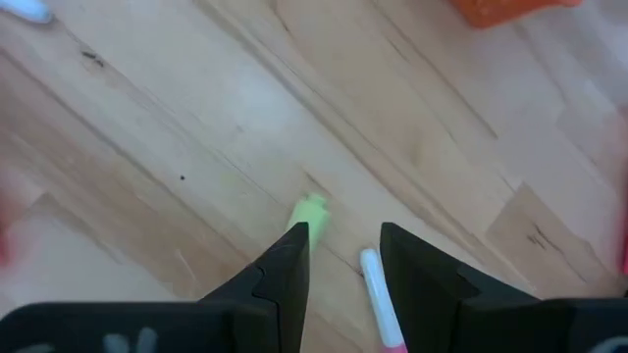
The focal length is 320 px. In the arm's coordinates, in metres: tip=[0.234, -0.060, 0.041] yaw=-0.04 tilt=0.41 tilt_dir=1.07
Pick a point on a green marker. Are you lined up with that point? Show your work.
Green marker: pixel (310, 212)
Going straight down, the gripper lands at: (313, 213)
Offset right in the picture: about -0.002 m
Offset up in the picture: about 0.001 m
Picture right, in the arm's axes = (cos(yaw), sin(yaw)) = (cos(-0.04), sin(-0.04)) = (0.999, -0.040)
Picture up, in the arm's axes = (-sin(yaw), cos(yaw)) = (0.040, 0.999)
Move = offset right * picture right + offset up * picture up = -0.002 * (0.999, -0.040) + 0.001 * (0.040, 0.999) = (-0.002, 0.001) m
Target = tip + move = (0.234, -0.060) + (-0.002, 0.001) = (0.232, -0.059) m
Distance to move = sqrt((-0.002)^2 + 0.001^2) = 0.002 m
Lined up (within 0.02 m)? 0.002 < 0.02, so yes
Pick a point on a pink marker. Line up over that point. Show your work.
Pink marker: pixel (391, 334)
Going straight down, the gripper lands at: (313, 213)
Offset right in the picture: about 0.040 m
Offset up in the picture: about -0.064 m
Picture right, in the arm's axes = (cos(yaw), sin(yaw)) = (cos(-0.04), sin(-0.04)) = (0.999, -0.040)
Picture up, in the arm's axes = (-sin(yaw), cos(yaw)) = (0.040, 0.999)
Move = offset right * picture right + offset up * picture up = 0.040 * (0.999, -0.040) + (-0.064) * (0.040, 0.999) = (0.037, -0.066) m
Target = tip + move = (0.234, -0.060) + (0.037, -0.066) = (0.271, -0.126) m
Distance to move = sqrt(0.037^2 + (-0.066)^2) = 0.076 m
Lined up before moving (within 0.02 m)? 0.076 >= 0.02, so no
